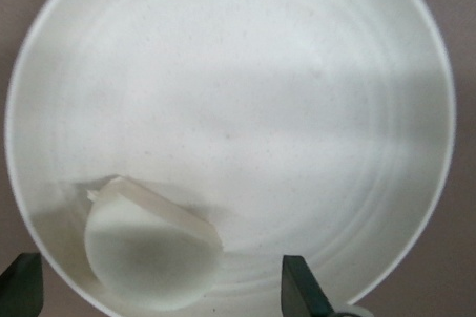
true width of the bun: 6.7 cm
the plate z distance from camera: 19.6 cm
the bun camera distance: 18.9 cm
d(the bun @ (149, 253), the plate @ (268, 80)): 9.9 cm
